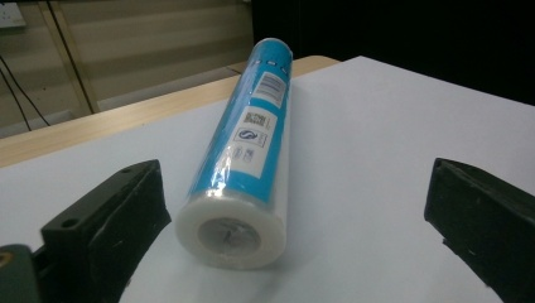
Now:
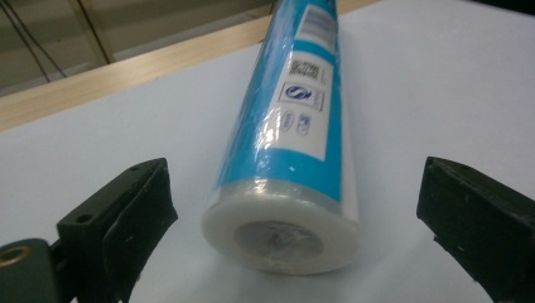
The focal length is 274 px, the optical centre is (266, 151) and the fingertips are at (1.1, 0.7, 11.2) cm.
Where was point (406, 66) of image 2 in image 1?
[346, 116]
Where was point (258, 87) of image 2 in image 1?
[221, 131]
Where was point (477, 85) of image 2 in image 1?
[399, 130]
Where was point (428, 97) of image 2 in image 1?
[360, 139]
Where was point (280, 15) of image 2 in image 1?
[244, 78]
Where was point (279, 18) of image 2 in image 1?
[243, 80]
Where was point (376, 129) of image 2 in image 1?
[317, 164]
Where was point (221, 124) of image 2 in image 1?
[196, 159]
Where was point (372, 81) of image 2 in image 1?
[318, 127]
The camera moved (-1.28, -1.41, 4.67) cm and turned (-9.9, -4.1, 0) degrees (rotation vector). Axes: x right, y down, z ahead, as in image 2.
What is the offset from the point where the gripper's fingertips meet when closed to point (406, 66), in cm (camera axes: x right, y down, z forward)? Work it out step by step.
Match in image 1: (346, 116)
Lens distortion: small
With the camera's turn undone = (346, 116) rotated by (9.9, 4.1, 0) degrees = (371, 65)
Parallax in x = 371 - 406 = -35 px
Pixels from centre = 371 - 266 = 105 px
Depth = (focal length * move right - pixels from centre * move ahead) / parallax = (274 * (-1.28) - 105 * 4.67) / (-35) = (-350.72 - 490.35) / (-35) = -841.07 / (-35) = 24.0 cm
Right of the camera = (x - centre x) * depth / focal length = (406 - 266) * 24.0 / 274 = 12.3 cm
Down from the camera = (y - centre y) * depth / focal length = (66 - 151) * 24.0 / 274 = -7.4 cm
From the fingertips = (right, down, depth) - fingertips = (12.3, -7.4, 24.0) - (1.1, 0.7, 11.2) = (11.2, -8.1, 12.8) cm
Between the fingers? no
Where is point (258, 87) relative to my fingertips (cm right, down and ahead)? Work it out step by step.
Match in image 1: (221, 131)
Lens distortion: small
With the camera's turn undone = (221, 131) rotated by (9.9, 4.1, 0) degrees = (240, 83)
Parallax in x = 240 - 258 = -18 px
Pixels from centre = 240 - 266 = -26 px
Depth = (focal length * move right - pixels from centre * move ahead) / parallax = (274 * (-1.28) - (-26) * 4.67) / (-18) = (-350.72 - (-121.42)) / (-18) = -229.3 / (-18) = 12.7 cm
Right of the camera = (x - centre x) * depth / focal length = (258 - 266) * 12.7 / 274 = -0.4 cm
Down from the camera = (y - centre y) * depth / focal length = (87 - 151) * 12.7 / 274 = -3.0 cm
From the fingertips = (right, down, depth) - fingertips = (-0.4, -3.0, 12.7) - (1.1, 0.7, 11.2) = (-1.5, -3.7, 1.5) cm
Between the fingers? no
